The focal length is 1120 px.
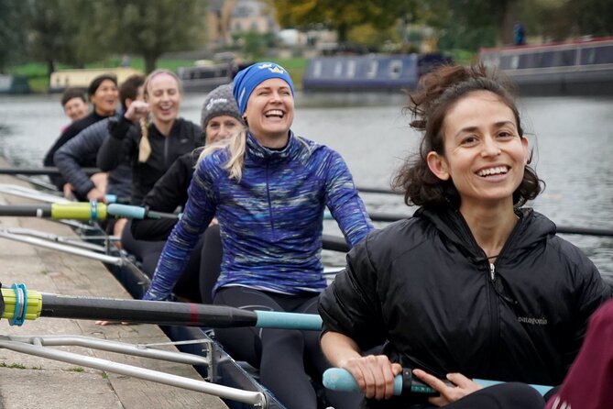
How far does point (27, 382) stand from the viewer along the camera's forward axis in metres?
4.59

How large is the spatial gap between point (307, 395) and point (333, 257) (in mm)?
5651

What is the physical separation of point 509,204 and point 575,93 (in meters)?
30.4

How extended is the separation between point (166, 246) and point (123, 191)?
361cm

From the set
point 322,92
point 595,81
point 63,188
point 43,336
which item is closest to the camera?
point 43,336

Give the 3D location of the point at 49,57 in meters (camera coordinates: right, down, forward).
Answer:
(-15.63, -8.96, 68.12)

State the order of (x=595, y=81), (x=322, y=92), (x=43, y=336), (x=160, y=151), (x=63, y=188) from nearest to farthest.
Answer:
(x=43, y=336), (x=160, y=151), (x=63, y=188), (x=595, y=81), (x=322, y=92)

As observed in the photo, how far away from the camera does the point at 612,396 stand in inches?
63.1

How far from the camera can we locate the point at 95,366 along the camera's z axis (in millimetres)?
4352

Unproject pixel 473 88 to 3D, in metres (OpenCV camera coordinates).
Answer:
(0.46, -0.32, 3.10)

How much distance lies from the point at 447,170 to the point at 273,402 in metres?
1.25

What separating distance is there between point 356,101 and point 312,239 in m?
34.3

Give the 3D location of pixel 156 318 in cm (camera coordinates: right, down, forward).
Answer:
(-57, 43, 423)

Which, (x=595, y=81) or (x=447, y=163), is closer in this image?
(x=447, y=163)

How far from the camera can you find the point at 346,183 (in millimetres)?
4812

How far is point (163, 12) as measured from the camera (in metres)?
59.6

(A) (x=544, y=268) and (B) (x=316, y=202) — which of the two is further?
(B) (x=316, y=202)

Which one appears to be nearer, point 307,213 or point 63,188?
point 307,213

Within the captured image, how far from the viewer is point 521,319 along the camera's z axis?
2.96 meters

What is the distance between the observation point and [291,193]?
4805 mm

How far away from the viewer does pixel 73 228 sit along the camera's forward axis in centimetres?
1005

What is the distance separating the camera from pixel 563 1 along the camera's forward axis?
47.9m

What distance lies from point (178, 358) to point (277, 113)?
1.12 m
